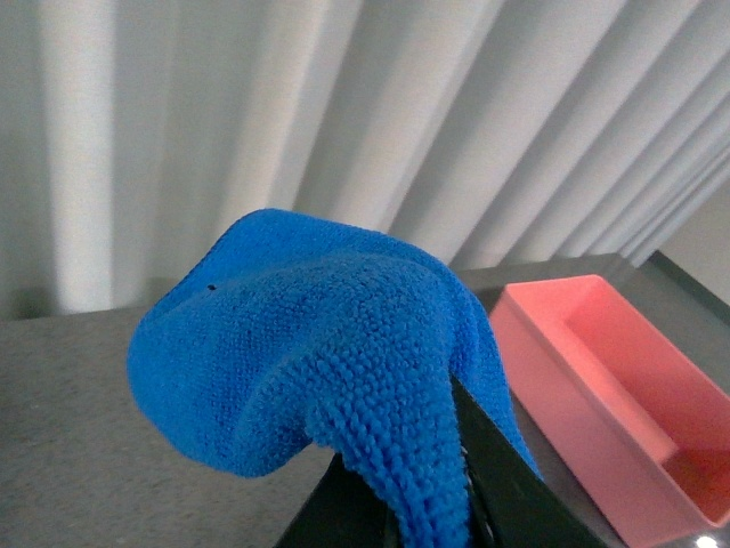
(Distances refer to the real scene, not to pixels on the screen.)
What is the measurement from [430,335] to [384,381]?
0.014m

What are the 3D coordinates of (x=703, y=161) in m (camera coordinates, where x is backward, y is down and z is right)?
(-0.903, -0.239, 0.677)

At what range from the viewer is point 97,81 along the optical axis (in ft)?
1.073

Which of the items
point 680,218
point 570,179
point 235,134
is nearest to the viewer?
point 235,134

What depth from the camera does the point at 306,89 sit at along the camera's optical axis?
0.406m

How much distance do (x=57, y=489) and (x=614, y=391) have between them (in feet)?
2.381

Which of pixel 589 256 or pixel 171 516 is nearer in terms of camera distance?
pixel 171 516

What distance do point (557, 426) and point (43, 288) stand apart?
1.990 ft

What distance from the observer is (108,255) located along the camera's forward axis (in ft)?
1.434

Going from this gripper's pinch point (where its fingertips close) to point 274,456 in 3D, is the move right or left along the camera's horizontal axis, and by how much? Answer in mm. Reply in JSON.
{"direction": "left", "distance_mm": 27}

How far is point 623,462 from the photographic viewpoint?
0.492 m

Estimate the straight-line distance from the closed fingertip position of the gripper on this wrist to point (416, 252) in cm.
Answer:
4.3

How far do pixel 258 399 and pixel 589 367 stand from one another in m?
0.765

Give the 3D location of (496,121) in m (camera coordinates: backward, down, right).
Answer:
(-0.573, -0.201, 0.167)

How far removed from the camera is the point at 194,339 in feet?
0.392

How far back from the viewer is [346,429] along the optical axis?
0.066m

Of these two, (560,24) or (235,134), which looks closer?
(235,134)

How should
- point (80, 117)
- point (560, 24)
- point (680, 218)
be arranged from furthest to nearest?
point (680, 218), point (560, 24), point (80, 117)

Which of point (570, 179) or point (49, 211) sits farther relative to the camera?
point (570, 179)

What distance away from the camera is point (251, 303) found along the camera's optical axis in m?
0.111

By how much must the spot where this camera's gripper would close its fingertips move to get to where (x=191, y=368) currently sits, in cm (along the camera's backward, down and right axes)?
(-1.5, 0.1, -5.4)

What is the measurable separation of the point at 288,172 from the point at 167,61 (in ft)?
0.485

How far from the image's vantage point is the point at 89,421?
15.63 inches

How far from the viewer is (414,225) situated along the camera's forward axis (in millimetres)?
678

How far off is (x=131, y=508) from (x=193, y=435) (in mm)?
319

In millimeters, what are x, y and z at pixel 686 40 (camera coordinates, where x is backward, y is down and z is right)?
(-614, -327, 437)

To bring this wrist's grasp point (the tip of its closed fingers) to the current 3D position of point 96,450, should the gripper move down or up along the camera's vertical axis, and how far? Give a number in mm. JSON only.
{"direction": "down", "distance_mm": 122}
